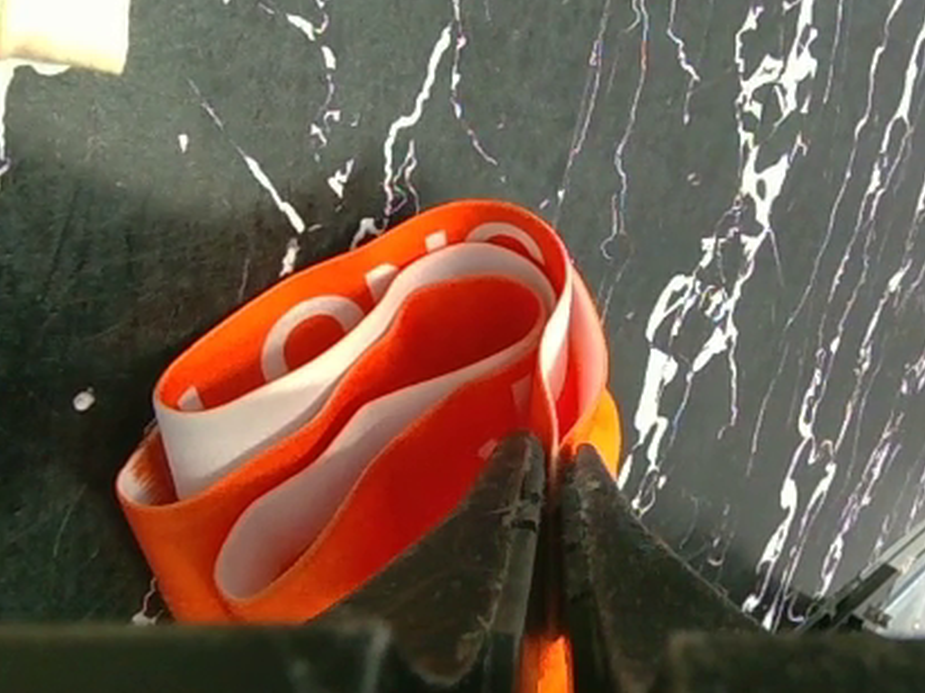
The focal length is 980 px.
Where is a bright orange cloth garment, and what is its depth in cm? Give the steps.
Pixel: (419, 349)
Edge pixels: (135, 531), (590, 298)
Span in pixels = sqrt((590 - 135)**2 + (531 - 298)**2) = 511 px
True span ~ 7.5 cm
Depth = focal length * true span / span in pixels = 980 * 7.5 / 511 = 14.4 cm
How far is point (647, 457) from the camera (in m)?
0.292
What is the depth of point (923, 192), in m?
0.412
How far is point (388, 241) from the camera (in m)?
0.158
